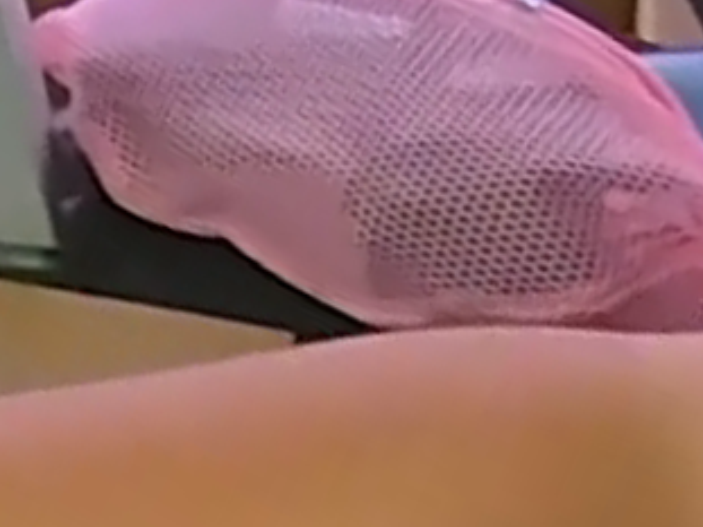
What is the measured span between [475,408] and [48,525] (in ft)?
0.299

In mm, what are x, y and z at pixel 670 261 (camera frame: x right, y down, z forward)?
(103, -1, 554)

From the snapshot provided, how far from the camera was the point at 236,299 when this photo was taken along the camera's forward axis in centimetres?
61.1

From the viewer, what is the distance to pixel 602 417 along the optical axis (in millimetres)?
351

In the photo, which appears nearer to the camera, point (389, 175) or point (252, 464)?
point (252, 464)

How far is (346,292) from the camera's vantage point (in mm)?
578

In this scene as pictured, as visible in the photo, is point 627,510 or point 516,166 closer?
point 627,510

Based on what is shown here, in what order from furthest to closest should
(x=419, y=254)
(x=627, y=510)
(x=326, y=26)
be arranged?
1. (x=326, y=26)
2. (x=419, y=254)
3. (x=627, y=510)

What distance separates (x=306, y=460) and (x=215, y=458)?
19mm

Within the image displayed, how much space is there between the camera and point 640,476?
34.2cm

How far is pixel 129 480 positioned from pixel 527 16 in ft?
0.973

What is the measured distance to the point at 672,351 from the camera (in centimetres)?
35.9

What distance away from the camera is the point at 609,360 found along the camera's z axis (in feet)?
1.181

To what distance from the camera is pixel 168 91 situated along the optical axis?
0.602 meters

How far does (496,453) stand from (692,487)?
40 millimetres

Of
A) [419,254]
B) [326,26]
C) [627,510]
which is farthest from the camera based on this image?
[326,26]

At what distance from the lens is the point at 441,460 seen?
345 millimetres

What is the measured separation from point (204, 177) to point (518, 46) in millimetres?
117

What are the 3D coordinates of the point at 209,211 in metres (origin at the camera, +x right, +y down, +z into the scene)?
(-0.050, -0.018, 0.602)

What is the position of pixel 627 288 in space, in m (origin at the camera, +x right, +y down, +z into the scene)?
(0.087, 0.008, 0.536)

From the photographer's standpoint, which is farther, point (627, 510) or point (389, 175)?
point (389, 175)

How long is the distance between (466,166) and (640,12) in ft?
2.205

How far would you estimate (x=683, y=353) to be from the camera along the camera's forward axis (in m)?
0.359
